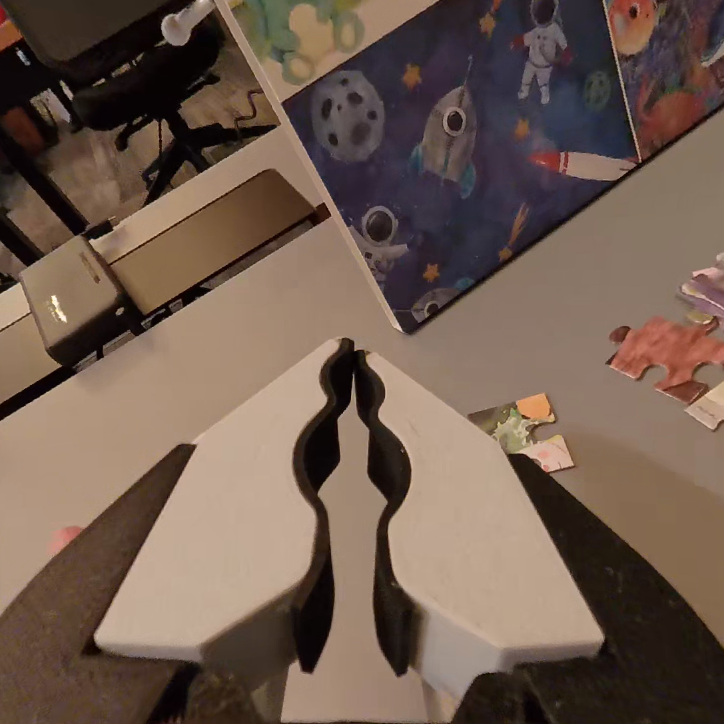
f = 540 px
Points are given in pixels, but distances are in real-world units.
pixel (x=226, y=471) ↔ pixel (x=0, y=541) distance:
9.6 in.
far object pixel (x=226, y=471) vs pixel (x=537, y=289):
Pixel (x=537, y=289).
shallower of pixel (x=596, y=386) and pixel (x=6, y=533):
Pixel (x=596, y=386).
camera depth of pixel (x=0, y=541):
10.3 in.
depth reading for pixel (x=141, y=560):
2.9 in.
spatial distance pixel (x=601, y=141) to pixel (x=141, y=560):
10.8 in.
3D distance between pixel (x=6, y=533) and pixel (x=537, y=289):
11.2 in.
depth at pixel (x=601, y=141):
10.5 in.
